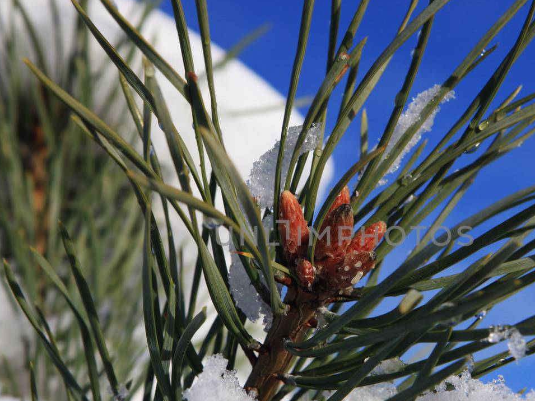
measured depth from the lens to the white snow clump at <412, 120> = 11.7 centimeters
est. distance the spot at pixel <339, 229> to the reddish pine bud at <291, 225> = 0.7 centimeters
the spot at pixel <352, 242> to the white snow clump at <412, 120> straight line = 2.3 centimeters
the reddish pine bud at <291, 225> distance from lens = 11.0 centimeters
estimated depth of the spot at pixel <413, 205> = 11.7 centimeters
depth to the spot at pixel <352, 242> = 10.8 centimeters
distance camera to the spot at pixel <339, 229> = 10.8 centimeters
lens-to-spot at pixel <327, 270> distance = 10.8 centimeters
